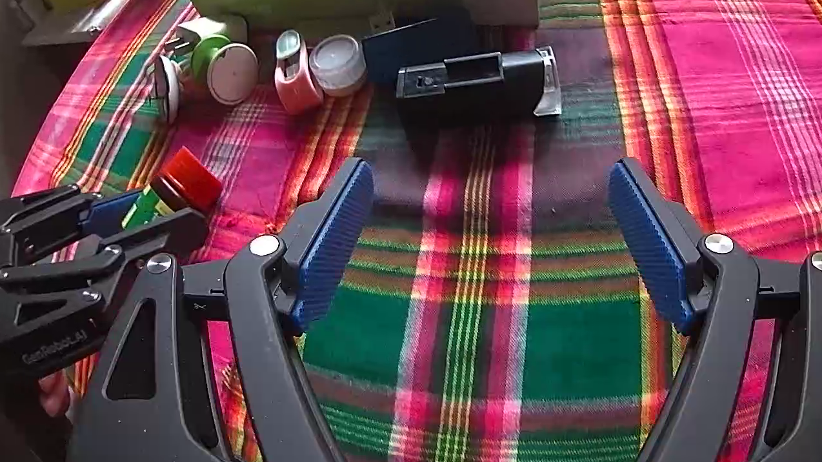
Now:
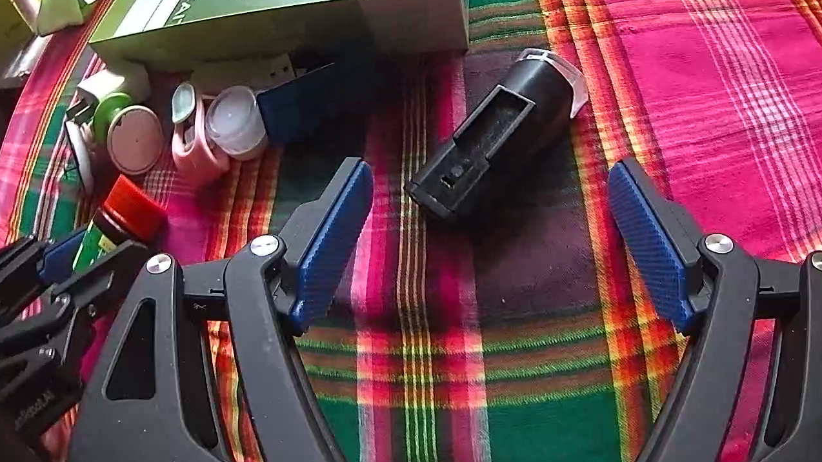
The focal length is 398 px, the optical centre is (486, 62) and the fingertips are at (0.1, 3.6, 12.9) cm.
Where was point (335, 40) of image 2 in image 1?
[429, 9]
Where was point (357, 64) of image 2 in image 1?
[450, 23]
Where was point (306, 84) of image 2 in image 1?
[406, 36]
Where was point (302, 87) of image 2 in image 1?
[401, 37]
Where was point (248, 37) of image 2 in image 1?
[347, 1]
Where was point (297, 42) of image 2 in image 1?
[394, 9]
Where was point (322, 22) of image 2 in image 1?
out of view
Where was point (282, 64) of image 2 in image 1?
[385, 19]
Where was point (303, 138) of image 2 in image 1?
[395, 80]
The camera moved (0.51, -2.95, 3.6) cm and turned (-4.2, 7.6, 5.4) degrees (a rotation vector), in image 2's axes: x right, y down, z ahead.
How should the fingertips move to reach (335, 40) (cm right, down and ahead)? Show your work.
Same point in image 1: (429, 9)
Lens distortion: small
Without the rotation = (429, 9) rotated by (4.2, -7.6, -5.4) degrees = (366, -15)
Parallax in y = -15 - 40 = -55 px
Pixels from centre = -15 - 62 = -77 px
Depth = (focal length * move down - pixels from centre * move ahead) / parallax = (398 * (-2.95) - (-77) * 3.6) / (-55) = (-1174.1 - (-277.2)) / (-55) = -896.9 / (-55) = 16.3 cm
Right of the camera ≈ -6.5 cm
Down from the camera ≈ -0.9 cm
From the fingertips = (right, down, depth) - fingertips = (-6.5, -0.9, 16.3) - (0.1, 3.6, 12.9) = (-6.6, -4.5, 3.4) cm
Between the fingers? no
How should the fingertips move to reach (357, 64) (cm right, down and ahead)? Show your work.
Same point in image 1: (450, 23)
Lens distortion: small
Without the rotation = (450, 23) rotated by (4.2, -7.6, -5.4) degrees = (390, -2)
Parallax in y = -2 - 64 = -66 px
Pixels from centre = -2 - 62 = -64 px
Depth = (focal length * move down - pixels from centre * move ahead) / parallax = (398 * (-2.95) - (-64) * 3.6) / (-66) = (-1174.1 - (-230.4)) / (-66) = -943.7 / (-66) = 14.3 cm
Right of the camera ≈ -4.8 cm
Down from the camera ≈ 0.1 cm
From the fingertips = (right, down, depth) - fingertips = (-4.8, 0.1, 14.3) - (0.1, 3.6, 12.9) = (-4.9, -3.5, 1.4) cm
Between the fingers? no
